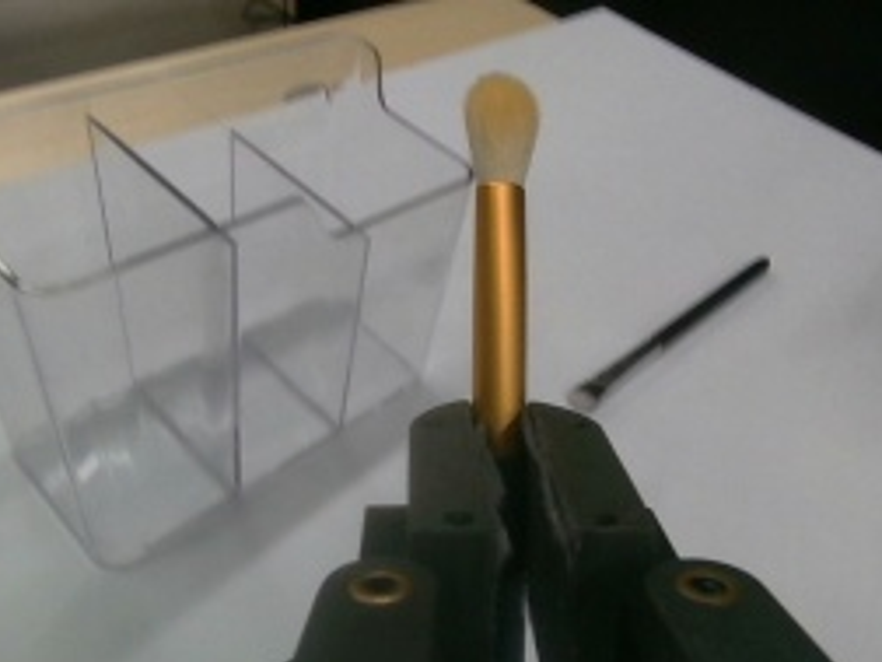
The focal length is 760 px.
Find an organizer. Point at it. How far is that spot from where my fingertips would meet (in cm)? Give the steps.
Where the fingertips would meet: at (492, 470), depth: about 11.4 cm
Organizer: at (194, 302), depth: about 16.1 cm
Ahead = object depth - fingertip depth = 16.1 - 11.4 = 4.7 cm
Right of the fingertips: about -5.9 cm
Down from the fingertips: about -3.2 cm
Straight-line distance = sqrt(ahead^2 + right^2 + down^2) = sqrt(4.7^2 + (-5.9)^2 + (-3.2)^2) = 8.2 cm
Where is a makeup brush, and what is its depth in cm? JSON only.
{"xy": [502, 404], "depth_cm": 8.7}
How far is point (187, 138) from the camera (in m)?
0.203
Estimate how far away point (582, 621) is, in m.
0.073
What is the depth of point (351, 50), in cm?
22.2
